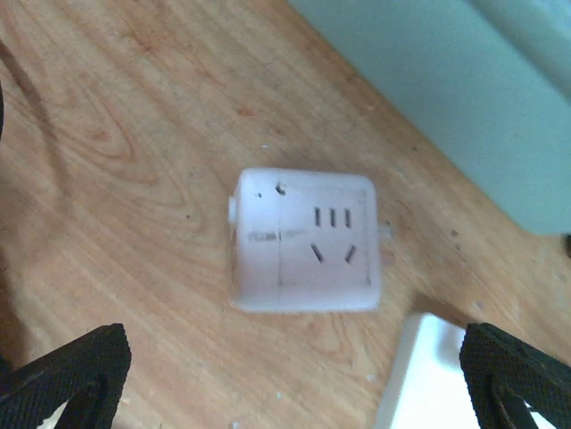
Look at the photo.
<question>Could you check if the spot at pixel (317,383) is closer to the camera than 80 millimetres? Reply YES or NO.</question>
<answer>NO.</answer>
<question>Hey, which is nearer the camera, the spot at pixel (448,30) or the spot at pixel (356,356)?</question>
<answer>The spot at pixel (448,30).</answer>
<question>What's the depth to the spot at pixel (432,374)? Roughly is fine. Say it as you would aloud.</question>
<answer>One hundred seventy-eight millimetres.</answer>
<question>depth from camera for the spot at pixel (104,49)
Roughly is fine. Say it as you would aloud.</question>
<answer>One hundred ninety-one millimetres.</answer>
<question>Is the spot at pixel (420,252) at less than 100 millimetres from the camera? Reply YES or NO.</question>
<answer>NO.</answer>
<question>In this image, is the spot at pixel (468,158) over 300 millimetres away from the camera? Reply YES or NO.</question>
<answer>NO.</answer>
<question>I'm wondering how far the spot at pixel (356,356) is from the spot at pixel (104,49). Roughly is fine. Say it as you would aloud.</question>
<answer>Two hundred seventeen millimetres.</answer>
